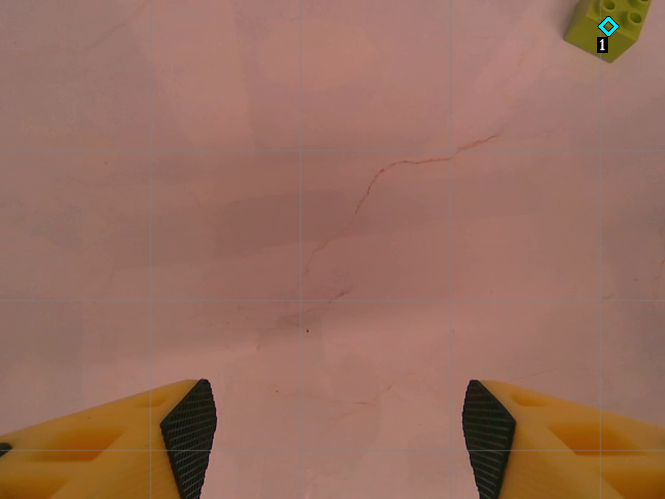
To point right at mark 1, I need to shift 14.6 centimetres right and 8.6 centimetres up.
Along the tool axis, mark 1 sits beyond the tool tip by 18.2 centimetres.
